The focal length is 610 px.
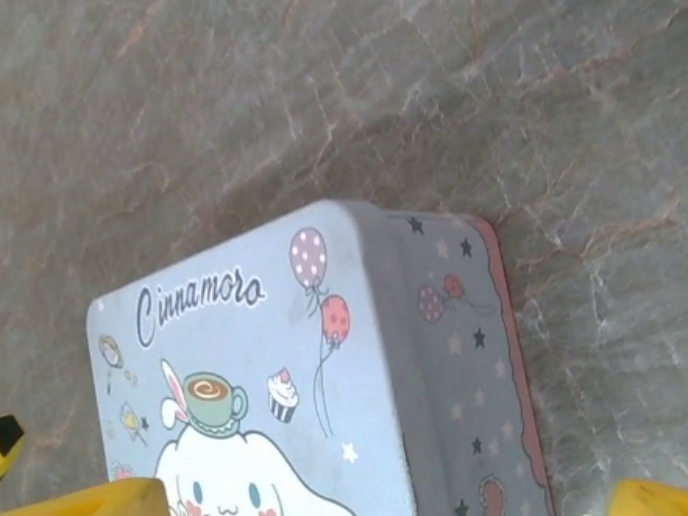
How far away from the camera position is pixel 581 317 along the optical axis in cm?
19.5

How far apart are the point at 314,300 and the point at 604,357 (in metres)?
0.096

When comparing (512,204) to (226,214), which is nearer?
(512,204)

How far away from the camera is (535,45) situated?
0.205 m

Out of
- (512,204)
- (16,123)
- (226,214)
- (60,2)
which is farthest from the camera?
(16,123)

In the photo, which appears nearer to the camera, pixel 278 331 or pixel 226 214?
pixel 278 331

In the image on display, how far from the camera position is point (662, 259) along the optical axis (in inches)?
6.98

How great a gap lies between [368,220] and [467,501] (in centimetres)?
8.5

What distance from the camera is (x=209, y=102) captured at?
339 mm

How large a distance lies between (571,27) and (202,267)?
0.481 feet

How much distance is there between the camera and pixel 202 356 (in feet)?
0.701

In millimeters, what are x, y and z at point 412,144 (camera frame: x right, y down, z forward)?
(28, -45, 243)

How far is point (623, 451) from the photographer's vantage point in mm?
186

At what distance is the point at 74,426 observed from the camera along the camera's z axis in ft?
1.578

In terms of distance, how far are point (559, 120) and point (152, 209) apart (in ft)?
0.875

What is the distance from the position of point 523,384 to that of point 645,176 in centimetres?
7.9

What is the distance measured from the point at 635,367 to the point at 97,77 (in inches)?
15.51

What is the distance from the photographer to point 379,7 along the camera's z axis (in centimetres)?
25.3

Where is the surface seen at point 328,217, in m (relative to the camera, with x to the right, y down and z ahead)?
(-0.004, -0.011, 0.169)

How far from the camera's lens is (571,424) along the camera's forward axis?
19.8cm

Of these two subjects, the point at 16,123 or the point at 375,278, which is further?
the point at 16,123

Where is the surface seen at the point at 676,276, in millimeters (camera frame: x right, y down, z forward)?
(99, 6, 174)

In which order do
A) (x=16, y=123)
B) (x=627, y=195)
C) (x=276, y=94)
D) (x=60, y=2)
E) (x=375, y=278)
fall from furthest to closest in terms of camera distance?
(x=16, y=123) → (x=60, y=2) → (x=276, y=94) → (x=627, y=195) → (x=375, y=278)
